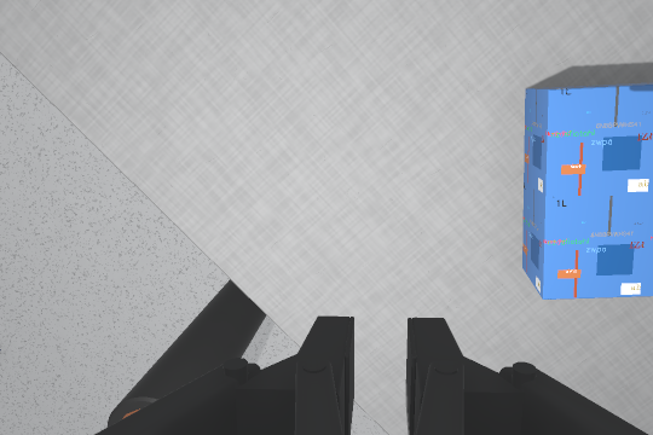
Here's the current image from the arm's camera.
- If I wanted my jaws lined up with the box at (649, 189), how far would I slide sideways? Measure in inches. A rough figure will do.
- 8 in right, roughly.
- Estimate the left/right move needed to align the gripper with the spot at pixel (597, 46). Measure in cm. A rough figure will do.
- Roughly 19 cm right for the spot at pixel (597, 46).
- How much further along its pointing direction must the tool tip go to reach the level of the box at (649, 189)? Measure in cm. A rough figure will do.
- About 29 cm along the axis.
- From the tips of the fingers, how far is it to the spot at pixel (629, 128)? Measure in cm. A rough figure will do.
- About 35 cm straight-line.
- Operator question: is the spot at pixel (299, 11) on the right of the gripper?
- nope
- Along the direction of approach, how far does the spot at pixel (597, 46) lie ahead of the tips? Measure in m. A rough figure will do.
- The spot at pixel (597, 46): 0.37 m.
